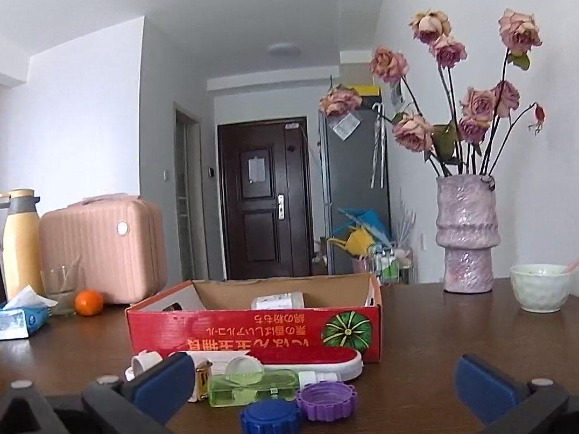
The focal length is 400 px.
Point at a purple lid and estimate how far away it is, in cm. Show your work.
Location: (327, 400)
Opposite edges: (298, 402), (357, 402)
Size in the image = 357 - 298 = 59 px
Actual size ≈ 5.1 cm
Depth = focal length × actual size / size in the image = 400 × 5.1 / 59 = 34.6 cm
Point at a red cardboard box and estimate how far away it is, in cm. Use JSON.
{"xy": [255, 331], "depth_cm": 46.0}
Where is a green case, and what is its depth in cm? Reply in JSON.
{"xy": [253, 388], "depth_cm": 35.7}
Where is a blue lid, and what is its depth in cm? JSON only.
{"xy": [270, 419], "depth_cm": 30.6}
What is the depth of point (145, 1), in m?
2.39
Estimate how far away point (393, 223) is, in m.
3.19
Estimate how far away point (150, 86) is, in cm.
294.9
